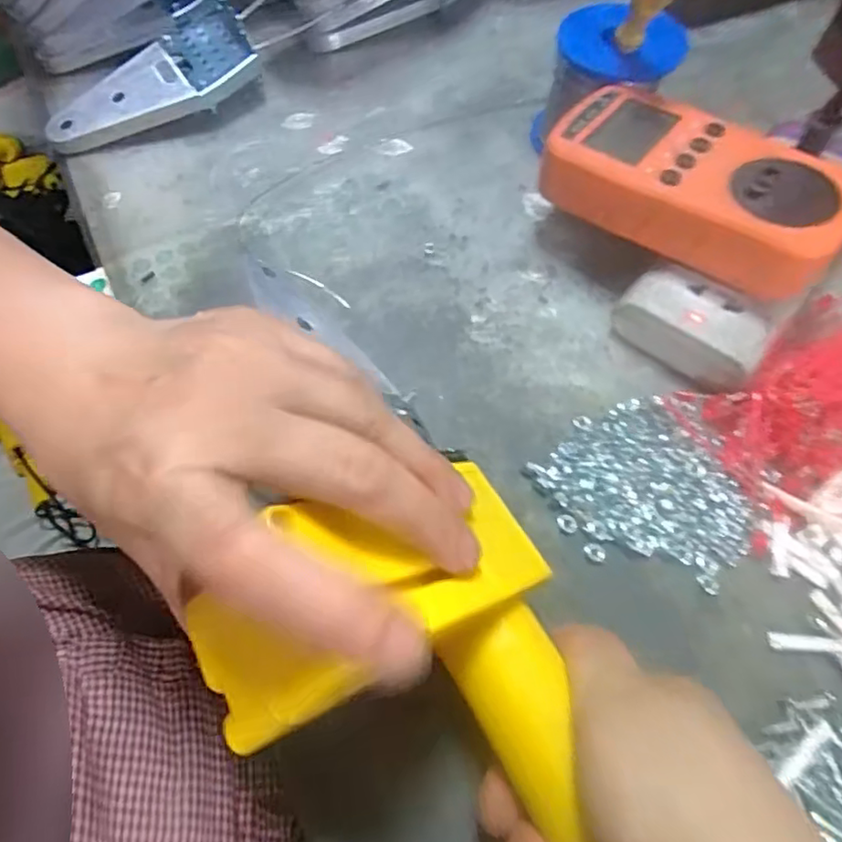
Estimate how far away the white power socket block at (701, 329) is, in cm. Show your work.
Edge pixels: (628, 288), (756, 365)
Actual span: about 6.9 cm
Span in the image = sqrt((756 - 628)^2 + (365 - 288)^2) = 149 px
Focal length: about 580 px
Distance = focal length * actual span / span in the image = 580 * 6.9 / 149 = 26.9 cm
